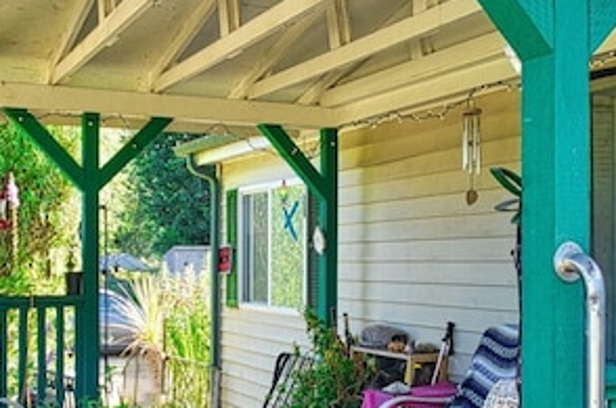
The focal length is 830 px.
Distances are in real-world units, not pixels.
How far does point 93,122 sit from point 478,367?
9.38 ft

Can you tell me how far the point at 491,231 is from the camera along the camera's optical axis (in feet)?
17.2

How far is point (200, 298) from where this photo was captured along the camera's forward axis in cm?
1036

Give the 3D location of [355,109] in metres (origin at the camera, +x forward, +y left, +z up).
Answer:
(5.87, -0.31, 0.64)

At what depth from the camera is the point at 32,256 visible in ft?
25.7

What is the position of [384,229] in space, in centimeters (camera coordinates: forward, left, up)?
(641, -57, -20)

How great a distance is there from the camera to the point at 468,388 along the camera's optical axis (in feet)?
14.2

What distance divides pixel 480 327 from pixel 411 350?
62 cm

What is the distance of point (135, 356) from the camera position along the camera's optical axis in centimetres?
1040

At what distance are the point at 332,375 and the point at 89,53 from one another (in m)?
2.45

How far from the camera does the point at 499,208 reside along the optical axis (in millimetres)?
4490

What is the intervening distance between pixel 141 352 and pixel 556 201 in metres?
9.16

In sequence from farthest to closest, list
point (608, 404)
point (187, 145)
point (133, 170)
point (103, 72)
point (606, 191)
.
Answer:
1. point (133, 170)
2. point (187, 145)
3. point (103, 72)
4. point (606, 191)
5. point (608, 404)

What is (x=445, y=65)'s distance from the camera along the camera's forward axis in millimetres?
4828

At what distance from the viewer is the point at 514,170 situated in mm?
5120

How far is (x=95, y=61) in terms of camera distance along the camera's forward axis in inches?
205

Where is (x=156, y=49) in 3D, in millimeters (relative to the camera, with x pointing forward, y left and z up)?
(5149, 950, 957)

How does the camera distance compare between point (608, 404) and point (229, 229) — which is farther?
point (229, 229)

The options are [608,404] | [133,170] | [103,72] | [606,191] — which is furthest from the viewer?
[133,170]

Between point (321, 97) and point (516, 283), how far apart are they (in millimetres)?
1953

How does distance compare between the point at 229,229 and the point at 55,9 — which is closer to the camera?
the point at 55,9

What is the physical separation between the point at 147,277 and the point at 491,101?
21.4ft
